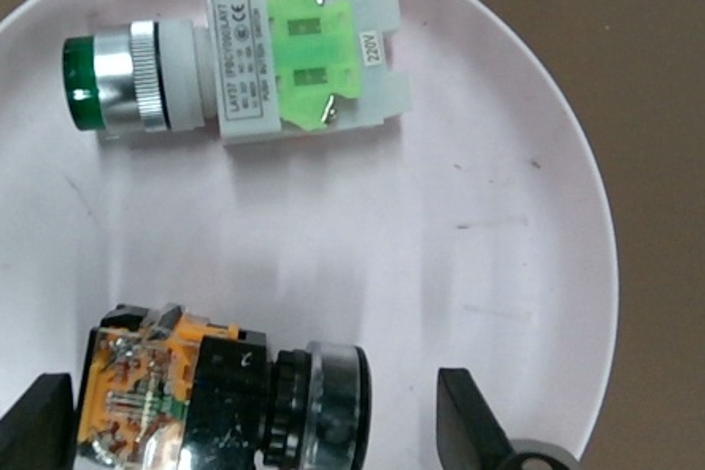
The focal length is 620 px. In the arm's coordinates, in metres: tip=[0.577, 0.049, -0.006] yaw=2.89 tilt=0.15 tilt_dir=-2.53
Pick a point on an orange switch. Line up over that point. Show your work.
Orange switch: at (219, 400)
Going straight down, the gripper lands at: (258, 385)
Error right in the picture ≈ -0.009 m
Error up in the picture ≈ 0.005 m, ignoring height (the point only appears below the landing spot because of the viewpoint)
Picture right, in the arm's axes = (cos(yaw), sin(yaw)) = (cos(2.89), sin(2.89)) = (-0.969, 0.249)
Picture up, in the arm's axes = (-sin(yaw), cos(yaw)) = (-0.249, -0.969)
Move = error right * picture right + error up * picture up = -0.009 * (-0.969, 0.249) + 0.005 * (-0.249, -0.969) = (0.007, -0.007) m
New position = tip + move = (0.577, 0.049) + (0.007, -0.007) = (0.584, 0.042) m
Distance to move = sqrt(0.007^2 + (-0.007)^2) = 0.010 m
Lined up before the move (within 0.02 m)? 0.010 < 0.02, so yes
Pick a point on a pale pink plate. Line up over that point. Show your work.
Pale pink plate: at (500, 242)
Going straight down, the gripper lands at: (258, 385)
Error right in the picture ≈ 0.070 m
Error up in the picture ≈ 0.036 m
Picture right, in the arm's axes = (cos(yaw), sin(yaw)) = (cos(2.89), sin(2.89)) = (-0.969, 0.249)
Picture up, in the arm's axes = (-sin(yaw), cos(yaw)) = (-0.249, -0.969)
Move = error right * picture right + error up * picture up = 0.070 * (-0.969, 0.249) + 0.036 * (-0.249, -0.969) = (-0.077, -0.017) m
New position = tip + move = (0.577, 0.049) + (-0.077, -0.017) = (0.500, 0.032) m
Distance to move = sqrt((-0.077)^2 + (-0.017)^2) = 0.079 m
Lined up before the move (within 0.02 m)? 0.079 >= 0.02, so no
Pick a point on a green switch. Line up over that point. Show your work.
Green switch: at (235, 62)
Going straight down, the gripper lands at: (258, 385)
Error right in the picture ≈ -0.005 m
Error up in the picture ≈ 0.082 m
Picture right, in the arm's axes = (cos(yaw), sin(yaw)) = (cos(2.89), sin(2.89)) = (-0.969, 0.249)
Picture up, in the arm's axes = (-sin(yaw), cos(yaw)) = (-0.249, -0.969)
Move = error right * picture right + error up * picture up = -0.005 * (-0.969, 0.249) + 0.082 * (-0.249, -0.969) = (-0.016, -0.081) m
New position = tip + move = (0.577, 0.049) + (-0.016, -0.081) = (0.561, -0.032) m
Distance to move = sqrt((-0.016)^2 + (-0.081)^2) = 0.083 m
Lined up before the move (within 0.02 m)? 0.083 >= 0.02, so no
